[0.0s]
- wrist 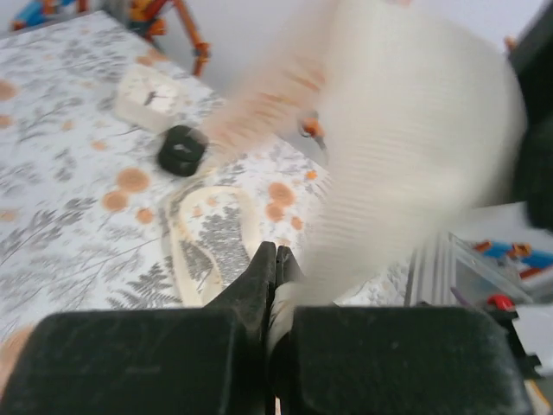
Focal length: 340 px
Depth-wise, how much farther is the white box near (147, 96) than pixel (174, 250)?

From the viewpoint, the white box near (147, 96) is farther than pixel (174, 250) by approximately 7.6 cm.

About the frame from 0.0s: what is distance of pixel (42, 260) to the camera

From where the picture was taken, pixel (42, 260) is about 33.9 cm away.

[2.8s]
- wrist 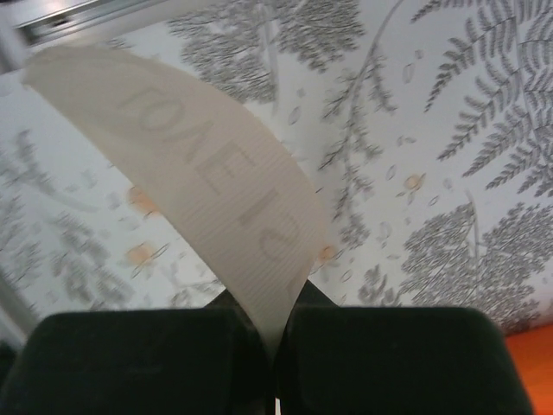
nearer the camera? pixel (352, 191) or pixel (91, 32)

When pixel (352, 191) and pixel (91, 32) are compared by distance to the camera, the closer is pixel (91, 32).

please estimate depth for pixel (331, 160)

From the viewpoint of this photo, pixel (331, 160) is 18.2 cm away.

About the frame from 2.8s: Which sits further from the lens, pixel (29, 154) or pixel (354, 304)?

Depth comparison of pixel (354, 304) and pixel (29, 154): the farther is pixel (354, 304).

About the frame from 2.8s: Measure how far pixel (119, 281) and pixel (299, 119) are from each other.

The actual distance between pixel (119, 281) and pixel (299, 119) is close to 14.2 cm.

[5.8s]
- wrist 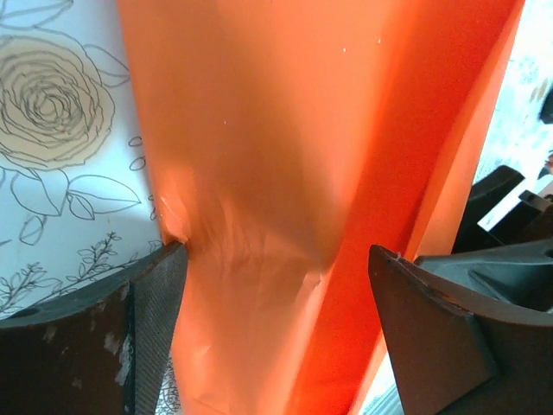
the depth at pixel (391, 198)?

Pixel (391, 198) appears at a camera distance of 16.6 cm.

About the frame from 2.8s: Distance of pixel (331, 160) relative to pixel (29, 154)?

The estimated distance from pixel (331, 160) to pixel (29, 154) is 15.4 cm.

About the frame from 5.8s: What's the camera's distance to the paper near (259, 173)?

The distance between the lens and the paper near (259, 173) is 14.4 cm.

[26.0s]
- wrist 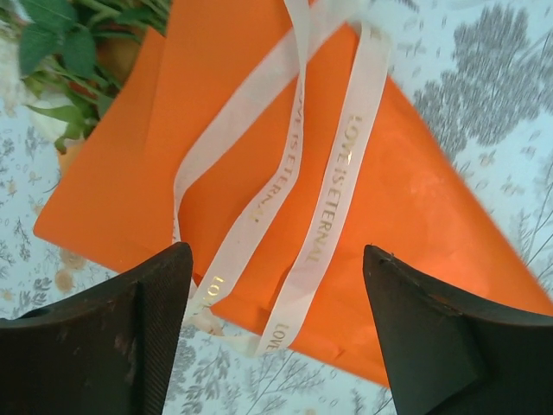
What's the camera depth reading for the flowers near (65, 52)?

Looking through the camera, the flowers near (65, 52) are about 26.0 cm away.

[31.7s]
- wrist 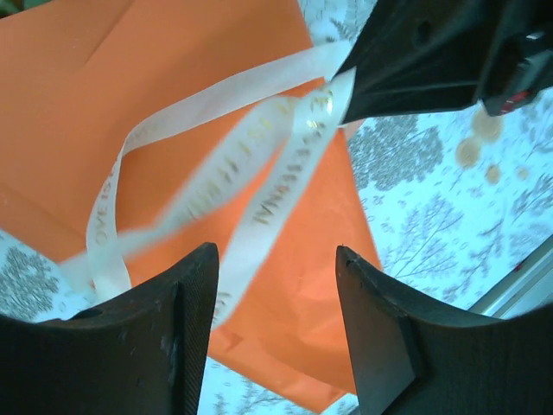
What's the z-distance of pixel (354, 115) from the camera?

Pixel (354, 115) lies at roughly 18.1 cm from the camera.

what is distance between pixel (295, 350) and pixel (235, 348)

The direct distance between pixel (295, 350) and pixel (235, 348) works out to 4.7 cm.

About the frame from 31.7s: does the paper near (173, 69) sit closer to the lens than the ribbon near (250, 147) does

No.

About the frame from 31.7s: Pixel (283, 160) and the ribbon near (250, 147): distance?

The real-world distance between pixel (283, 160) and the ribbon near (250, 147) is approximately 1.8 cm.

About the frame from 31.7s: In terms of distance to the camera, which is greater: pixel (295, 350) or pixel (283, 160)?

Out of pixel (295, 350) and pixel (283, 160), the one further from the camera is pixel (295, 350).

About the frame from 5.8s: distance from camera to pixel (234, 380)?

Pixel (234, 380) is at a depth of 18.5 cm.

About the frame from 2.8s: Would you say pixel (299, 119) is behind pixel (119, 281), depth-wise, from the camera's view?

No.

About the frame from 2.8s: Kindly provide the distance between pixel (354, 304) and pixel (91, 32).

The Euclidean distance from pixel (354, 304) to pixel (91, 32) measures 21.0 cm.

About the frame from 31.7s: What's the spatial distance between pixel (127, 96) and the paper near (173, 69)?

Straight-line distance, pixel (127, 96) to the paper near (173, 69): 3.9 cm.

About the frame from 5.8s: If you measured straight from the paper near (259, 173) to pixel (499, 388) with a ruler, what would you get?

distance from the paper near (259, 173) to pixel (499, 388) is roughly 10.6 cm

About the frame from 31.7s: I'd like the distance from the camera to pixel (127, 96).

Pixel (127, 96) is at a depth of 24.2 cm.

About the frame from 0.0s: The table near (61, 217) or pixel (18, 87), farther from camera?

Between the table near (61, 217) and pixel (18, 87), the greater distance from the camera belongs to pixel (18, 87).

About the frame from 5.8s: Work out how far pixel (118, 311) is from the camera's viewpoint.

The scene depth at pixel (118, 311) is 8.9 cm.

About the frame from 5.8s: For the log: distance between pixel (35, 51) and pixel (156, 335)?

The straight-line distance between pixel (35, 51) and pixel (156, 335) is 9.5 cm.

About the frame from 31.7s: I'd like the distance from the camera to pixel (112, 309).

The scene depth at pixel (112, 309) is 8.0 cm.

